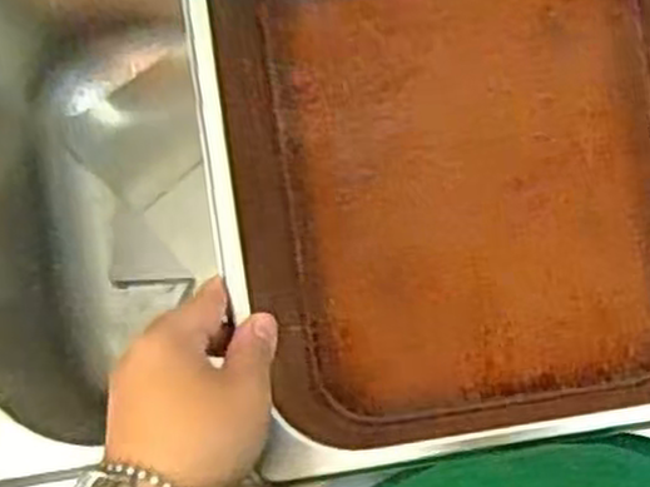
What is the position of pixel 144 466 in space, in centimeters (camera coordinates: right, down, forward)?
(-6.8, 9.0, 39.2)

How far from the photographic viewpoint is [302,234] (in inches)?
22.42

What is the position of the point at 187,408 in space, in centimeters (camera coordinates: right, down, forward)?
(-5.3, 7.0, 40.5)

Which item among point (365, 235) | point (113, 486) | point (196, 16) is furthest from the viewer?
point (365, 235)

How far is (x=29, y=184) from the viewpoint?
2.525ft

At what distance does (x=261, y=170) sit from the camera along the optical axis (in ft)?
1.864

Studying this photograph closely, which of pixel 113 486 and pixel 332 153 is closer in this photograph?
pixel 113 486

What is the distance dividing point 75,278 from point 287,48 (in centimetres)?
30.9

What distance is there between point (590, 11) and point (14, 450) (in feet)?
1.501

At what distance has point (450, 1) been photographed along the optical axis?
585 mm

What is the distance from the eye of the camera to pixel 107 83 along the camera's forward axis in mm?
819

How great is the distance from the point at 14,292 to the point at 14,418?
99 millimetres

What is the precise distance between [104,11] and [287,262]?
0.334 m

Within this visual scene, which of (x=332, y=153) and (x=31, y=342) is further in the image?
(x=31, y=342)

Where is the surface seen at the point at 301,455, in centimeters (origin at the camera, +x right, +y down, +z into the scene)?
(-0.8, 10.2, 45.4)

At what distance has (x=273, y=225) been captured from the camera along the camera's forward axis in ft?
1.857

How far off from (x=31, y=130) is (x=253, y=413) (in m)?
0.437

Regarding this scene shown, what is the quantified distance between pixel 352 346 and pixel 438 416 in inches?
2.61

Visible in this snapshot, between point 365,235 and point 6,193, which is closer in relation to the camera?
point 365,235

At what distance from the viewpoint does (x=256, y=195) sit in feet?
1.853

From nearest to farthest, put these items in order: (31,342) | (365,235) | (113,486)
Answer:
(113,486), (365,235), (31,342)

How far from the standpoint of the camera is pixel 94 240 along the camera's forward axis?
2.663 feet

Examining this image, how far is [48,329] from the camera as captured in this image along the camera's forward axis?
0.730 m
